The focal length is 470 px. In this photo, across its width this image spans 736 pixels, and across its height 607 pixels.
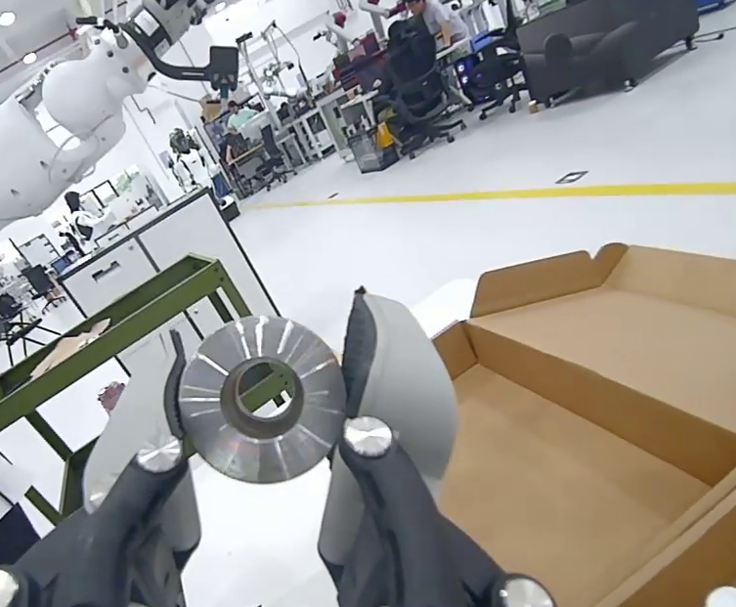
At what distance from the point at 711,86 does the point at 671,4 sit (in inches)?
30.00

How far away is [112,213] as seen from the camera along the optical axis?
5270 mm

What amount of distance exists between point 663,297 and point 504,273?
0.572 ft

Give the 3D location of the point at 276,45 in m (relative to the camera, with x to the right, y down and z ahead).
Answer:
(-1.261, -3.480, 6.290)

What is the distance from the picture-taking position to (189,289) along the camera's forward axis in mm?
1000

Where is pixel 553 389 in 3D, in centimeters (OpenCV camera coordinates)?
(17.9, 8.5, 49.3)

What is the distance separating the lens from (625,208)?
1962mm

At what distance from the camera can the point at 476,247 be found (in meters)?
2.273

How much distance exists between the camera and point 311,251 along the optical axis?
3.448 m

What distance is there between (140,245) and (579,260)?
1.780 metres

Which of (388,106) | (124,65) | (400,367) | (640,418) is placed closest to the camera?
(400,367)

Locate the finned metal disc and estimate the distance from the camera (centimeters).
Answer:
(297, 437), 10.7 centimeters

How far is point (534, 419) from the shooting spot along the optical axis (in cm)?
49.6

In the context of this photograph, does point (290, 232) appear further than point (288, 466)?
Yes

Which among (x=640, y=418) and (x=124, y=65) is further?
(x=124, y=65)

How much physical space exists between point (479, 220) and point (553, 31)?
158.5cm

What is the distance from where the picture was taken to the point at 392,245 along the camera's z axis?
2.767 meters

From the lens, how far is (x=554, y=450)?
456mm
